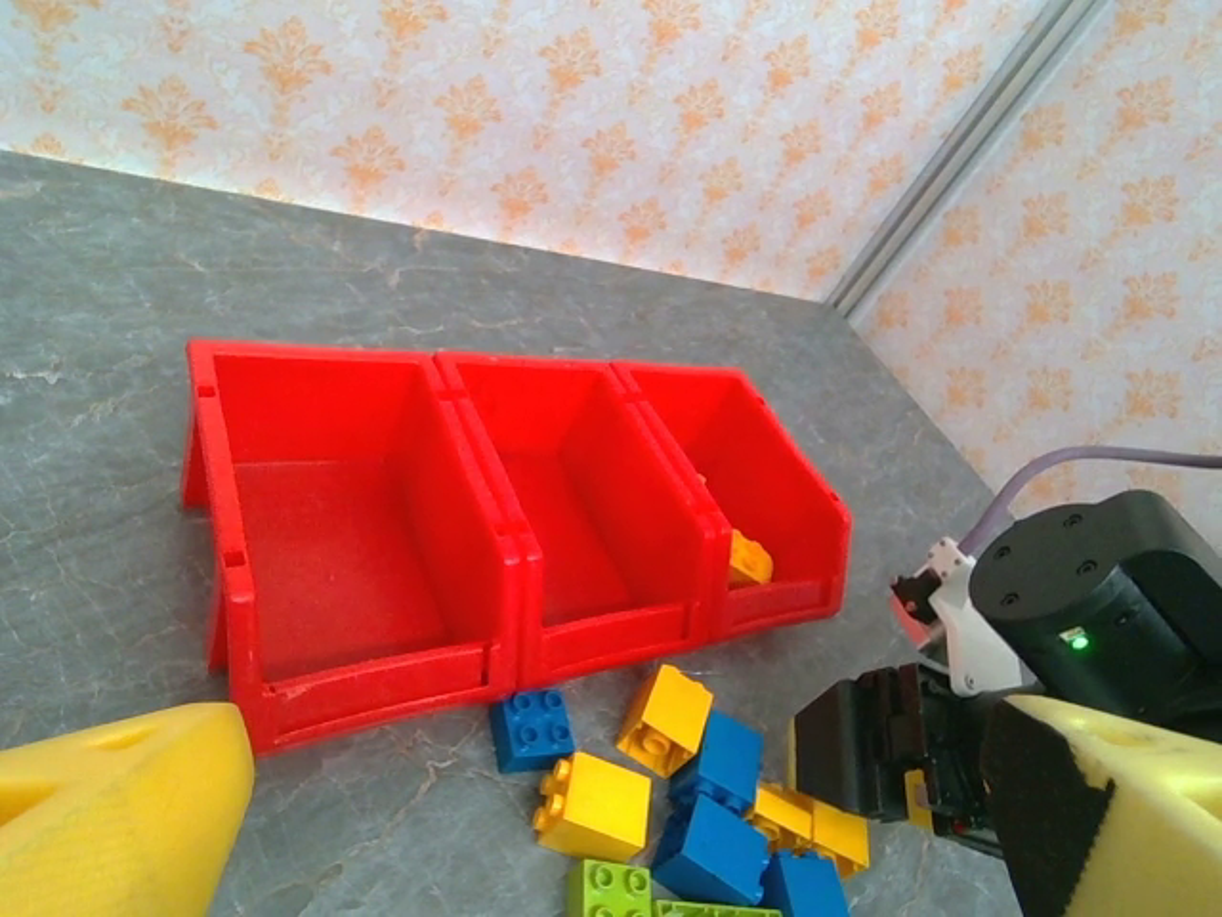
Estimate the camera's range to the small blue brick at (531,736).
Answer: 34.5 centimetres
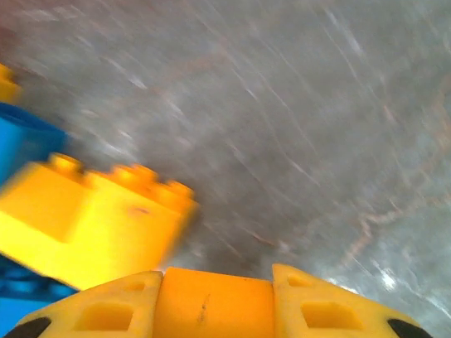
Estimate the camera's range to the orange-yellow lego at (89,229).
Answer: 10.7 centimetres
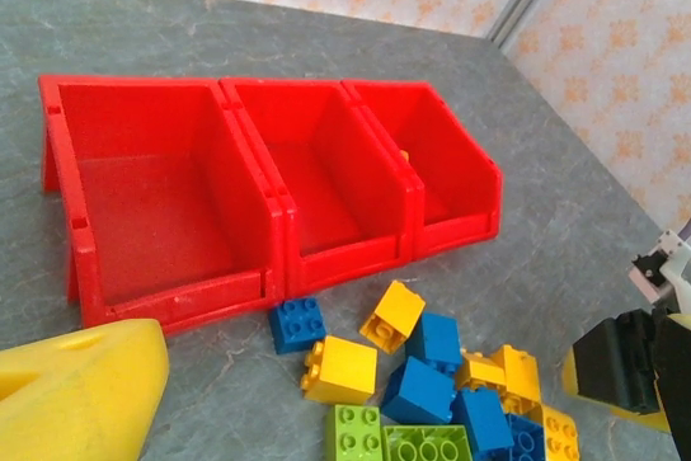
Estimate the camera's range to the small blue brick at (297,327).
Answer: 34.8 centimetres
